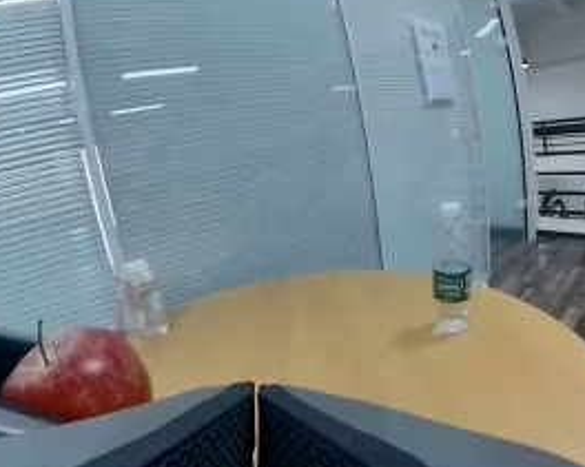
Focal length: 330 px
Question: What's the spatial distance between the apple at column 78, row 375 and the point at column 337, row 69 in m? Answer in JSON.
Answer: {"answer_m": 1.39}

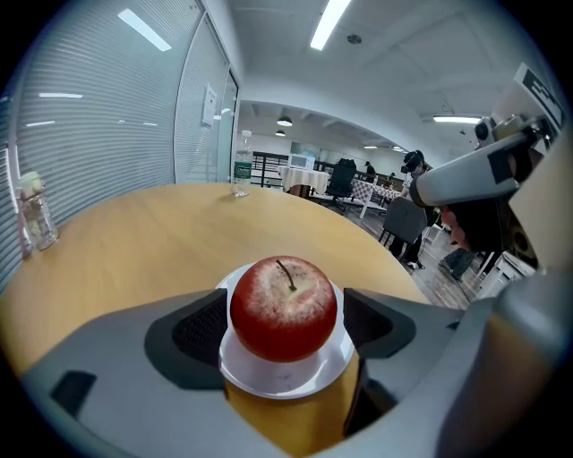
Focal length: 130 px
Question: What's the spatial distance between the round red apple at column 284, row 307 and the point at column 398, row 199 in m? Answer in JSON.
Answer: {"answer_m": 1.54}

